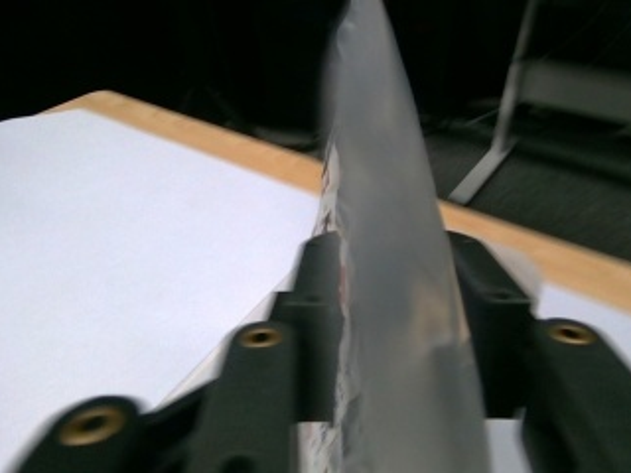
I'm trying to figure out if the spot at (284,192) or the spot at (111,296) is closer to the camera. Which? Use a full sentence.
Measured from the camera, the closer of the spot at (284,192) and the spot at (111,296) is the spot at (111,296).
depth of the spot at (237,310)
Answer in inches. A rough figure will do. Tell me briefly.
The spot at (237,310) sits 13 inches from the camera.
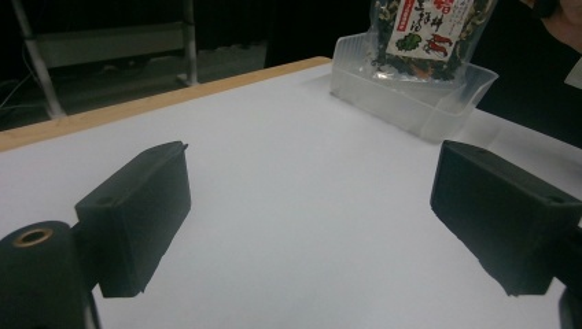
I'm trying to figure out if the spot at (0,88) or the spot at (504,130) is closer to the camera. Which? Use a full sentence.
Measured from the camera, the closer of the spot at (0,88) and the spot at (504,130) is the spot at (504,130).
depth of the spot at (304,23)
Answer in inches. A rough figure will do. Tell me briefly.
The spot at (304,23) sits 55 inches from the camera.
